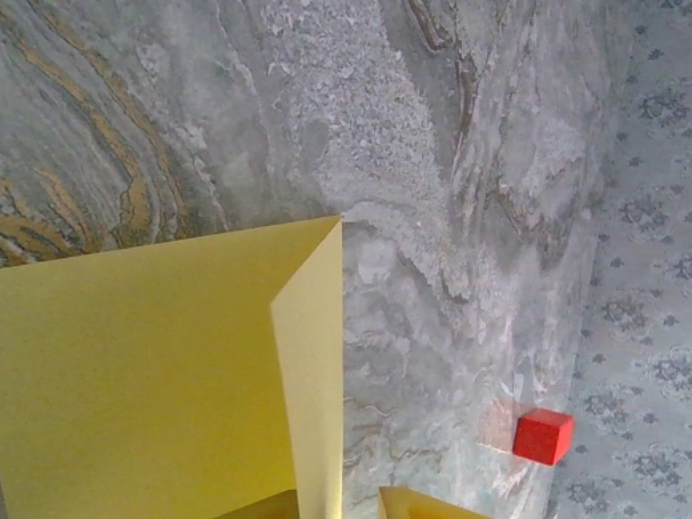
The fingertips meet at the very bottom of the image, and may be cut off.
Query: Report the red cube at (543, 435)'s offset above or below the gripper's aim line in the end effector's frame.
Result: 16.9 centimeters down
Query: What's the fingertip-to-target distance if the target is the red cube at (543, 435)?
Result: 32.8 centimeters
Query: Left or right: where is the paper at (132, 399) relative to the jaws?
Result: left
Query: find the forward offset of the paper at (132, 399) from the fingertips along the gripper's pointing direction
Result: 1.6 centimeters
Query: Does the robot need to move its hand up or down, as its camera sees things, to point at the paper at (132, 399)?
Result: up
